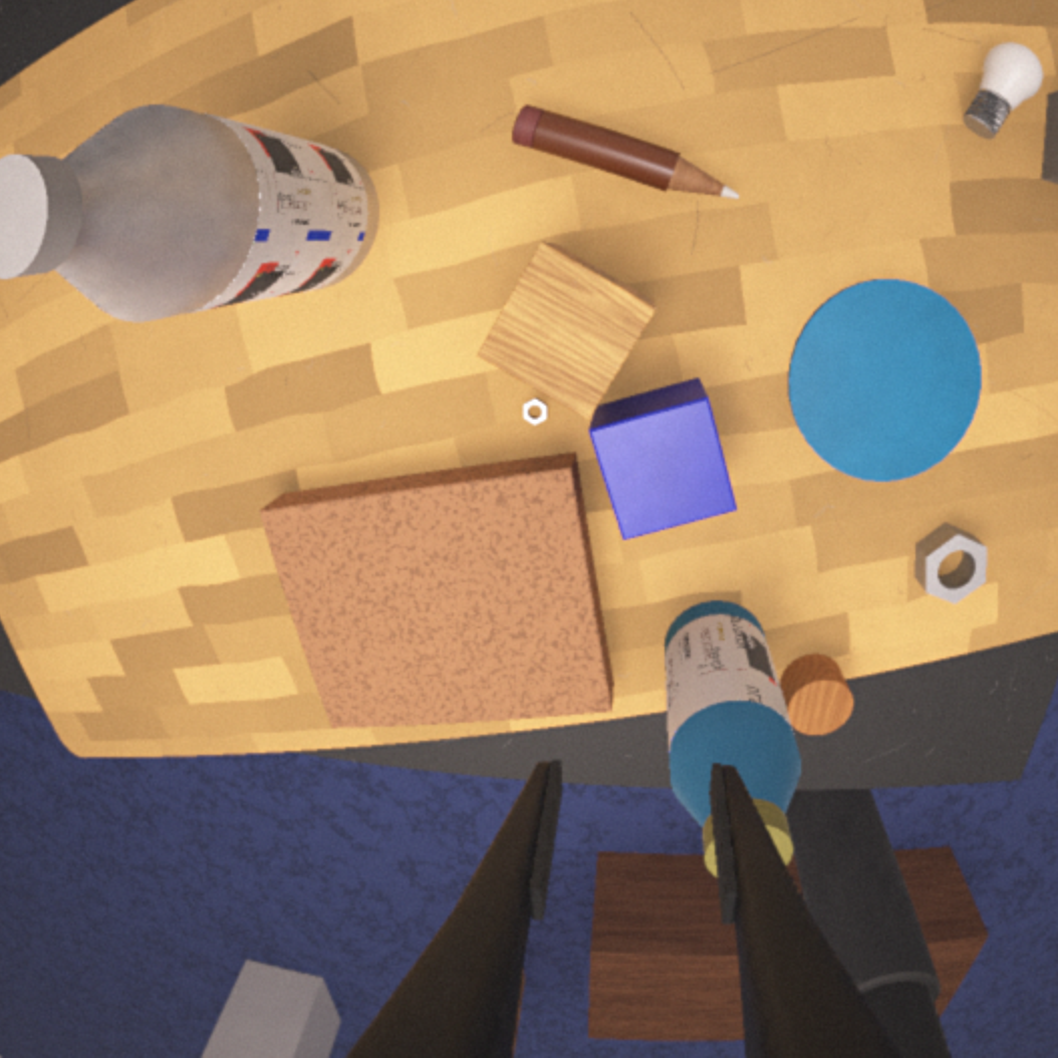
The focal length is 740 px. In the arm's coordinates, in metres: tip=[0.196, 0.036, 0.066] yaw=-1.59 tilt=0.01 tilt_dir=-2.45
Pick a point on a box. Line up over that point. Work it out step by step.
Box: pixel (446, 595)
Where the gripper would land: (639, 508)
Error right in the image ~ -0.086 m
Error up in the image ~ -0.051 m
Image right, in the arm's axes = (cos(yaw), sin(yaw)) = (cos(-1.59), sin(-1.59)) = (-0.019, -1.000)
Image up, in the arm's axes = (-sin(yaw), cos(yaw)) = (1.000, -0.019)
Move = error right * image right + error up * image up = -0.086 * (-0.019, -1.000) + (-0.051) * (1.000, -0.019) = (-0.049, 0.087) m
Goal = tip + move = (0.196, 0.036) + (-0.049, 0.087) = (0.147, 0.123) m
Length of the move = sqrt((-0.049)**2 + 0.087**2) = 0.100 m
Lined up already (within 0.02 m)? 0.100 >= 0.02, so no
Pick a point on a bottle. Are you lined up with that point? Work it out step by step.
Bottle: pixel (727, 717)
Where the gripper would land: (639, 508)
Error right in the image ~ 0.034 m
Error up in the image ~ -0.063 m
Image right, in the arm's axes = (cos(yaw), sin(yaw)) = (cos(-1.59), sin(-1.59)) = (-0.019, -1.000)
Image up, in the arm's axes = (-sin(yaw), cos(yaw)) = (1.000, -0.019)
Move = error right * image right + error up * image up = 0.034 * (-0.019, -1.000) + (-0.063) * (1.000, -0.019) = (-0.064, -0.033) m
Goal = tip + move = (0.196, 0.036) + (-0.064, -0.033) = (0.132, 0.003) m
Length of the move = sqrt((-0.064)**2 + (-0.033)**2) = 0.072 m
Lined up (within 0.02 m)? 0.072 >= 0.02, so no
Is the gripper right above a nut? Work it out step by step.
Nut: pixel (541, 404)
Where the gripper would land: (639, 508)
Error right in the image ~ -0.043 m
Error up in the image ~ 0.032 m
Image right, in the arm's axes = (cos(yaw), sin(yaw)) = (cos(-1.59), sin(-1.59)) = (-0.019, -1.000)
Image up, in the arm's axes = (-sin(yaw), cos(yaw)) = (1.000, -0.019)
Move = error right * image right + error up * image up = -0.043 * (-0.019, -1.000) + 0.032 * (1.000, -0.019) = (0.033, 0.042) m
Goal = tip + move = (0.196, 0.036) + (0.033, 0.042) = (0.229, 0.078) m
Length of the move = sqrt(0.033**2 + 0.042**2) = 0.053 m
Lined up (within 0.02 m)? 0.053 >= 0.02, so no
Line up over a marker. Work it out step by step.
Marker: pixel (613, 153)
Where the gripper would land: (639, 508)
Error right in the image ~ -0.012 m
Error up in the image ~ 0.139 m
Image right, in the arm's axes = (cos(yaw), sin(yaw)) = (cos(-1.59), sin(-1.59)) = (-0.019, -1.000)
Image up, in the arm's axes = (-sin(yaw), cos(yaw)) = (1.000, -0.019)
Move = error right * image right + error up * image up = -0.012 * (-0.019, -1.000) + 0.139 * (1.000, -0.019) = (0.139, 0.009) m
Goal = tip + move = (0.196, 0.036) + (0.139, 0.009) = (0.335, 0.045) m
Length of the move = sqrt(0.139**2 + 0.009**2) = 0.139 m
Lined up already (within 0.02 m)? 0.139 >= 0.02, so no
